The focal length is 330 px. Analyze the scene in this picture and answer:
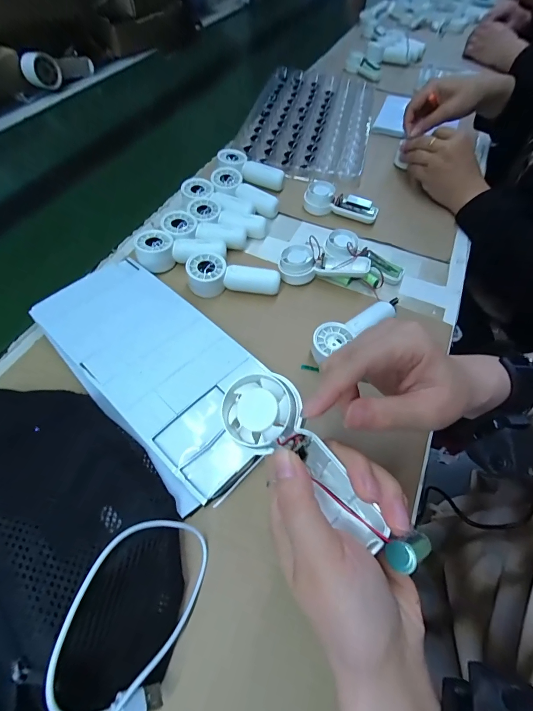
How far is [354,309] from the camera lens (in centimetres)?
42.8

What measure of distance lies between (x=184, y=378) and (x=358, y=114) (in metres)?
0.68

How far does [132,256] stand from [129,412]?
0.725ft

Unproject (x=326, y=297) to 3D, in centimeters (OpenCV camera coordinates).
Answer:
(7.7, -7.5, 43.0)

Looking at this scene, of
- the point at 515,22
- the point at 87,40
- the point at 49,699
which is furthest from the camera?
the point at 515,22

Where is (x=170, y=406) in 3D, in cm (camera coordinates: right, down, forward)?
(-8.9, 4.8, 31.1)

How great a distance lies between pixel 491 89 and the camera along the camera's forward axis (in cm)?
50.9

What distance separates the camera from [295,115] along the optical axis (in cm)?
64.6

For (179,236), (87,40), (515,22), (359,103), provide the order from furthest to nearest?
(515,22) → (87,40) → (359,103) → (179,236)

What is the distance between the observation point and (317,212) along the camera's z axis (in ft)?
1.64

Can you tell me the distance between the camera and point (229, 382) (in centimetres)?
32.7

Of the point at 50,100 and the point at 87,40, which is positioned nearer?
the point at 50,100

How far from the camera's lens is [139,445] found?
29.6 cm

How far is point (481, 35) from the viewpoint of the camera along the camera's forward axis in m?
0.81

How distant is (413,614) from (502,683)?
45mm

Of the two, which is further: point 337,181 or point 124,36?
point 124,36

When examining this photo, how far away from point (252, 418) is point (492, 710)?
0.17 m

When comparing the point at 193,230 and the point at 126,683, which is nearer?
the point at 126,683

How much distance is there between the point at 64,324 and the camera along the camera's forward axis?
0.36 metres

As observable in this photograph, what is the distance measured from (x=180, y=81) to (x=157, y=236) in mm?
876

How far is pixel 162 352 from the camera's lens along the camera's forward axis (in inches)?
13.49

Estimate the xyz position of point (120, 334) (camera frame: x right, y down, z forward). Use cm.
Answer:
(-15.6, -2.3, 35.6)

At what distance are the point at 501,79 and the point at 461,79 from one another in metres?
0.06
